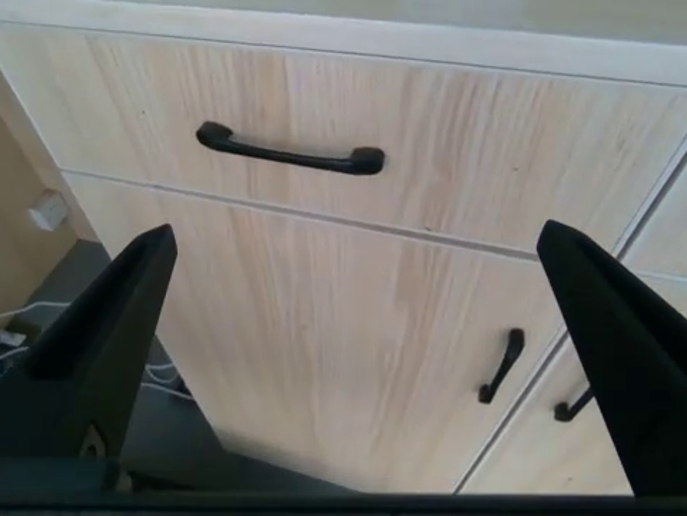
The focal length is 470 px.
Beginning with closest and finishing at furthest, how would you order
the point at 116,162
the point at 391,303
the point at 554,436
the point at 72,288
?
the point at 116,162 < the point at 391,303 < the point at 554,436 < the point at 72,288

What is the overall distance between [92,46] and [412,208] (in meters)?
0.244

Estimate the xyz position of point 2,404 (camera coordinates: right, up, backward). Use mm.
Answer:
(-51, -22, -68)

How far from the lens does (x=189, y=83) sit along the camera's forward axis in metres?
0.302

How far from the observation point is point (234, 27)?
0.271 meters

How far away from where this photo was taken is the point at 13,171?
4.111 ft

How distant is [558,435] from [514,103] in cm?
51.8

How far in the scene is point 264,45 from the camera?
0.887 feet

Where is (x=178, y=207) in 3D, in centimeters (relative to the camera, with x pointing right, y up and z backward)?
(-14.9, 4.6, -41.4)

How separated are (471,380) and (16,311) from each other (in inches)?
51.92

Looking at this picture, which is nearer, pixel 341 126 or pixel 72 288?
pixel 341 126

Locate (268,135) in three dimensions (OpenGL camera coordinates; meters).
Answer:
(-0.052, 0.085, -0.322)

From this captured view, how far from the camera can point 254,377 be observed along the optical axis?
73.5 centimetres

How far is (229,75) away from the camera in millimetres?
289

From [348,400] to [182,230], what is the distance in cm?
41.0

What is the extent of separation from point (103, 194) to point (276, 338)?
0.277 metres

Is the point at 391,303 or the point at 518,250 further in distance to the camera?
the point at 391,303

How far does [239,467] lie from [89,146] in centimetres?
91.1

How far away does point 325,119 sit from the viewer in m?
0.303

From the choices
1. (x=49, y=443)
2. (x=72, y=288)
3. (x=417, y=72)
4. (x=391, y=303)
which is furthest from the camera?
(x=72, y=288)

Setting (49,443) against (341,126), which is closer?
(49,443)

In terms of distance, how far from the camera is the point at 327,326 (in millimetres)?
540

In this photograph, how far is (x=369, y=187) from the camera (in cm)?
34.4
